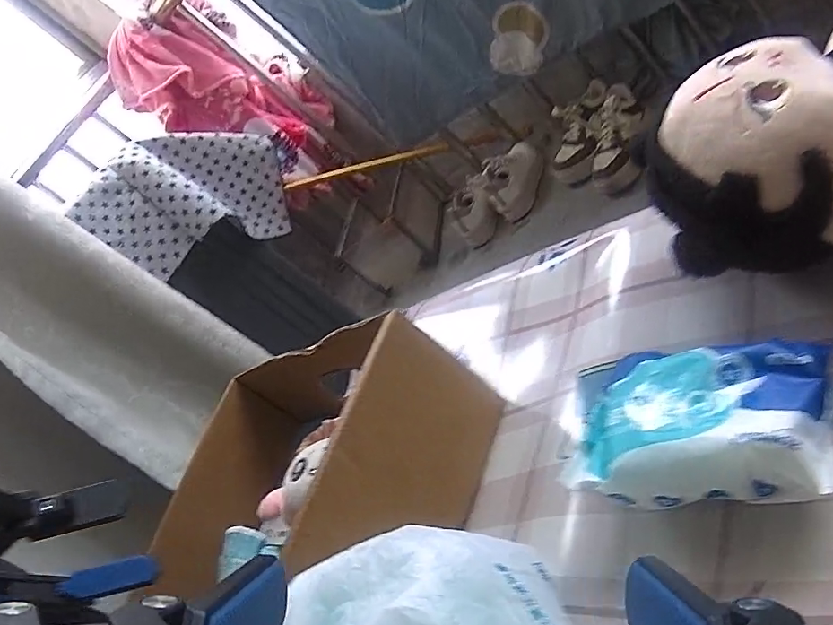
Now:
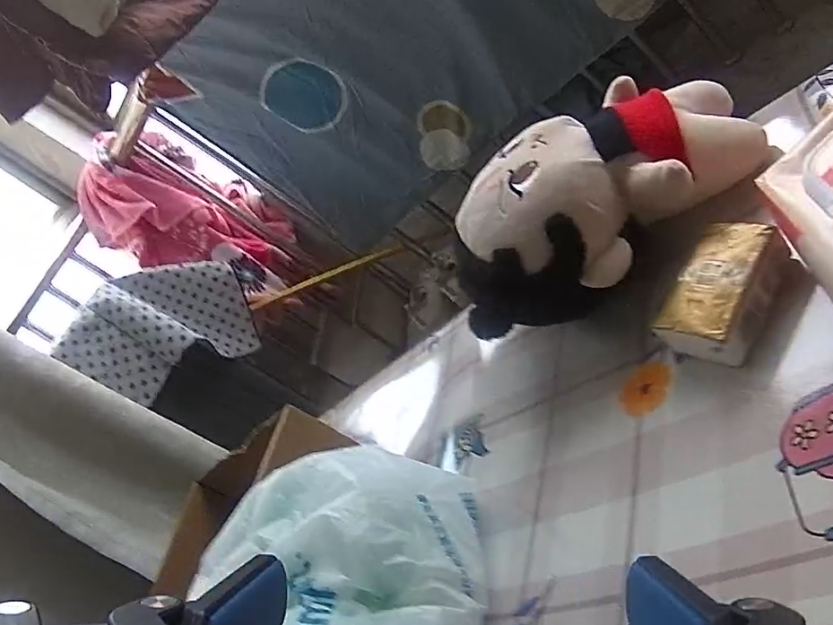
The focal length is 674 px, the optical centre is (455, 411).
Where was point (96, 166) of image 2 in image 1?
[132, 23]
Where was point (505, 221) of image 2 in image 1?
[743, 142]
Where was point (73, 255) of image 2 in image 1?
[94, 113]
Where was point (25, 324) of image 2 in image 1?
[35, 181]
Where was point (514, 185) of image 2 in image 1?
[756, 102]
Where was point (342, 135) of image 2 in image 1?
[409, 22]
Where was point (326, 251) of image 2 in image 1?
[365, 140]
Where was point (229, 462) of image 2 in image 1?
[282, 362]
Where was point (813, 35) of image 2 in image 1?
out of view
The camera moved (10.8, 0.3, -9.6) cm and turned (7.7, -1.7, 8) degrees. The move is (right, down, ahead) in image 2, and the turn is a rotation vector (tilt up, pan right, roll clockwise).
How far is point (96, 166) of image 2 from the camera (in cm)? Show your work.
Same point in image 1: (132, 23)
Lens distortion: too large to triangulate
Depth ≈ 179.5 cm
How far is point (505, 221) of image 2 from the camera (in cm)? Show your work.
Same point in image 1: (743, 142)
Lens distortion: too large to triangulate
Depth ≈ 41.1 cm
